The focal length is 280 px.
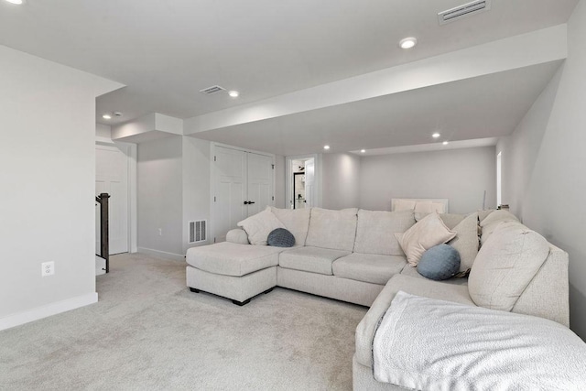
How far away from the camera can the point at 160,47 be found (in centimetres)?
238

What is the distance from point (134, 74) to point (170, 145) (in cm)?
193

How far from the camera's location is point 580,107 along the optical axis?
5.77 ft

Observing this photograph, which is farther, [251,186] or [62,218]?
[251,186]

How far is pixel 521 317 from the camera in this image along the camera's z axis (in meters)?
1.32

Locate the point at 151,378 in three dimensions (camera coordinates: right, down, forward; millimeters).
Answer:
(-832, 1078, 1648)

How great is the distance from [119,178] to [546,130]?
5.91 meters

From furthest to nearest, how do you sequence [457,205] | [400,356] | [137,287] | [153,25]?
[457,205]
[137,287]
[153,25]
[400,356]

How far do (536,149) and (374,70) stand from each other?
1717 mm

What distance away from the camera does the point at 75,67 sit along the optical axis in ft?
9.00

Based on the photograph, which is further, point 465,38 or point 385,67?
point 385,67

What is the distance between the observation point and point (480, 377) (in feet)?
3.28

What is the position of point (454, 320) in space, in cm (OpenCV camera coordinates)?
(74, 57, 128)

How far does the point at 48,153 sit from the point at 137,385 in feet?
7.41

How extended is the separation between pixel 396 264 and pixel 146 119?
13.4 feet

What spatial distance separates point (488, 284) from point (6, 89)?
3.86 m

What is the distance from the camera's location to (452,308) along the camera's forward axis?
1417mm

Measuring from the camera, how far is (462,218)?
2.87 meters

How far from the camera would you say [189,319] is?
244cm

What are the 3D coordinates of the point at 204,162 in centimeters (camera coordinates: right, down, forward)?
(-155, -58, 491)

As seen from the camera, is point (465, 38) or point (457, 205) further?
point (457, 205)

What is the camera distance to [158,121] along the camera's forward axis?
4.24 meters

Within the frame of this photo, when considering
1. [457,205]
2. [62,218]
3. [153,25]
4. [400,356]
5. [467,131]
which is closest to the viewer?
[400,356]
